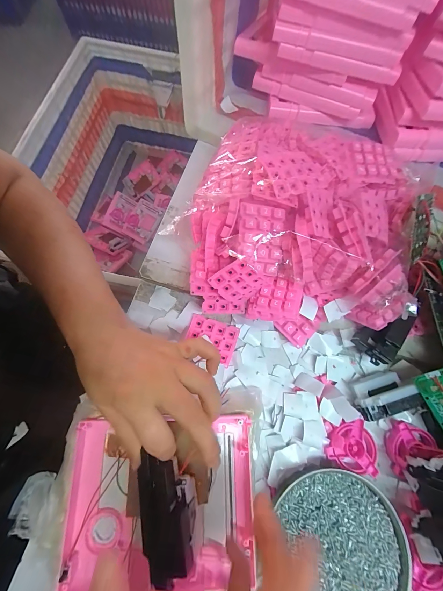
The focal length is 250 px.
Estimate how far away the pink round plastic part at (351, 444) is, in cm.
26.6
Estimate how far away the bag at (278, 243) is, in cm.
29.5
